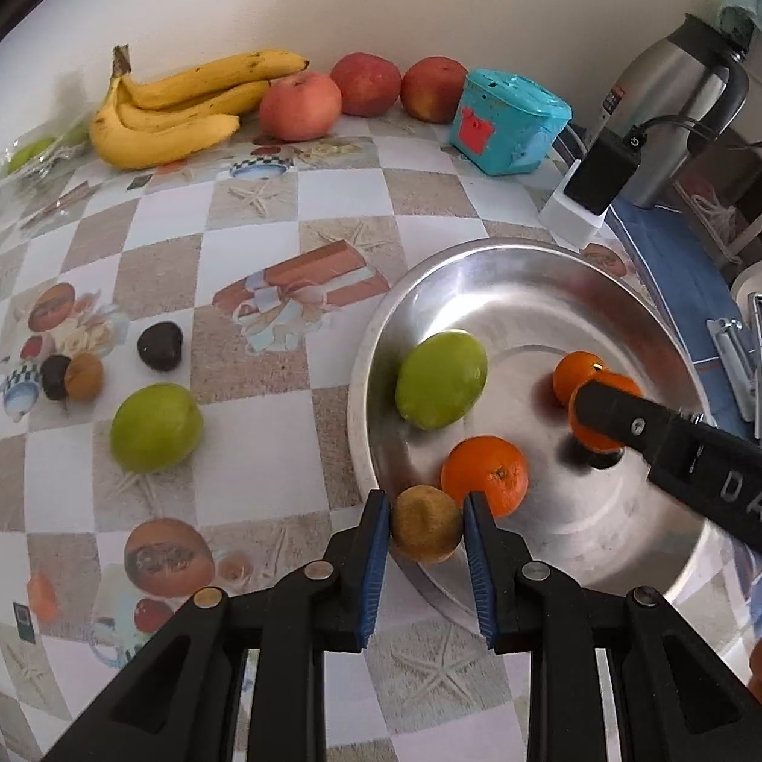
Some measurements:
the green fruit at (440, 379), width
About 50 mm
Which sits further from the lens, the green fruit at (440, 379) or the teal box?
The teal box
